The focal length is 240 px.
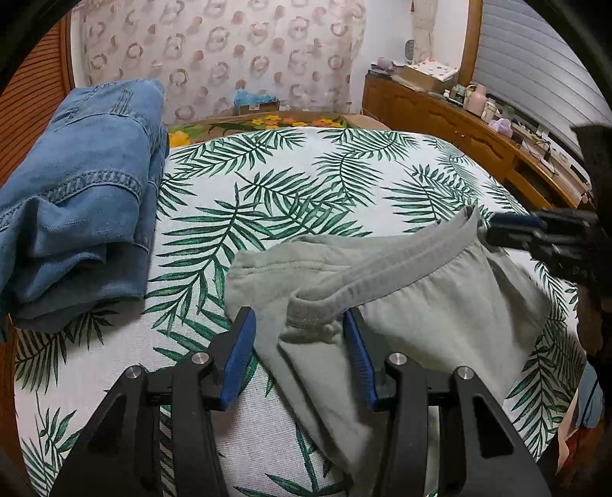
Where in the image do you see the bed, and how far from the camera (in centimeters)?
(306, 184), 21.8 centimeters

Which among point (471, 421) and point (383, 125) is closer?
point (471, 421)

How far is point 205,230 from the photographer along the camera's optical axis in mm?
172

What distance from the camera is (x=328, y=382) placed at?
0.097m

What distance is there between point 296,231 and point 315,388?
112 millimetres

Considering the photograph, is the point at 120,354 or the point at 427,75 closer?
the point at 120,354

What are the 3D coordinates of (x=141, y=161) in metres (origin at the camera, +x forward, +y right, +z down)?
(0.123, -0.106, -0.064)

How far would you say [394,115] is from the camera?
1496 mm

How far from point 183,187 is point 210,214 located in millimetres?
61

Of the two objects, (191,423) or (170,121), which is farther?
(170,121)

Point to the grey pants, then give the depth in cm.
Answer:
(402, 306), 10.4 cm

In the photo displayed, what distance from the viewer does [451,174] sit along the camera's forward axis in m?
0.269

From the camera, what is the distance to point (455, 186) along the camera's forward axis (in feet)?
0.815

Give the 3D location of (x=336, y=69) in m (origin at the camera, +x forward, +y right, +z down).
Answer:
(1.476, 0.301, -1.551)

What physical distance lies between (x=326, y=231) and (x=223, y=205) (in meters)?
0.090

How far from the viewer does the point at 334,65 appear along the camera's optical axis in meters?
1.443

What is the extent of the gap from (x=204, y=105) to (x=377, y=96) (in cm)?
140.8

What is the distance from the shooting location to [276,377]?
105 mm

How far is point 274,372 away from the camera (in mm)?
106
